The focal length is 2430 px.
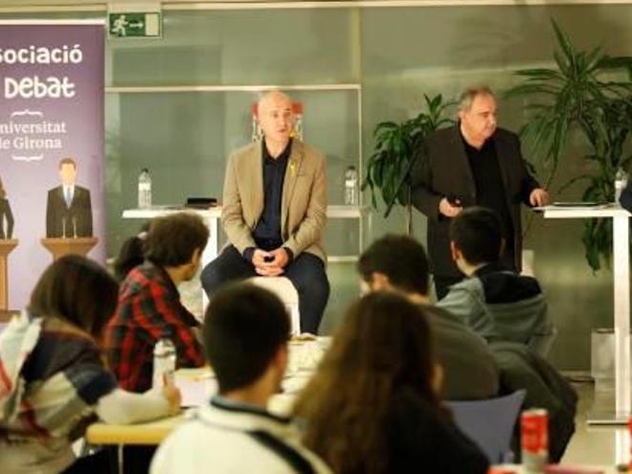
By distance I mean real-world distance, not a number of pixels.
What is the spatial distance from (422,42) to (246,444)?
1089 cm

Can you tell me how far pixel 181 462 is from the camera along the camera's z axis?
4.68 m

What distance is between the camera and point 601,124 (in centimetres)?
1425

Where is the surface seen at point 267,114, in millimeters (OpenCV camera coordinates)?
(-254, -644, 12772)

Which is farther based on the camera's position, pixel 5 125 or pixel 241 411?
pixel 5 125

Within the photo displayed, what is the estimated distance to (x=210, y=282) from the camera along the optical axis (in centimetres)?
1250

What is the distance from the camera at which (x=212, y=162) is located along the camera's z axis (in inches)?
604

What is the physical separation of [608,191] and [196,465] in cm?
988

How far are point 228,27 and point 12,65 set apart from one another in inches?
107

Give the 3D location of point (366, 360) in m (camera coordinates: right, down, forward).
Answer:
(0.10, 0.25, 4.83)

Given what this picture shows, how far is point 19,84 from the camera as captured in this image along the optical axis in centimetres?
1282

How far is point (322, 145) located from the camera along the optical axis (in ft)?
49.9

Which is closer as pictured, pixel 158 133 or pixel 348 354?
pixel 348 354

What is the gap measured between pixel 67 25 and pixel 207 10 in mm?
2563

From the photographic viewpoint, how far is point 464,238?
332 inches

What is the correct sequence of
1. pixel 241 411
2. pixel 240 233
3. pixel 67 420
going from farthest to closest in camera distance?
pixel 240 233 > pixel 67 420 > pixel 241 411

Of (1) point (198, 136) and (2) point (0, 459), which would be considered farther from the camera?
(1) point (198, 136)

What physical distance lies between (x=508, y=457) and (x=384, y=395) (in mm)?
1013

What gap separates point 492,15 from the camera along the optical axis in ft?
49.7

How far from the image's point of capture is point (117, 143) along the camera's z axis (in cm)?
1527

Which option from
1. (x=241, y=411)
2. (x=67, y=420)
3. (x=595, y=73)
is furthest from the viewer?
(x=595, y=73)

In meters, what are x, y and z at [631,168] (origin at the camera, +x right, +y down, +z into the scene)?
(1.94, -0.42, 14.92)

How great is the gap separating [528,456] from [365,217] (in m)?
9.89
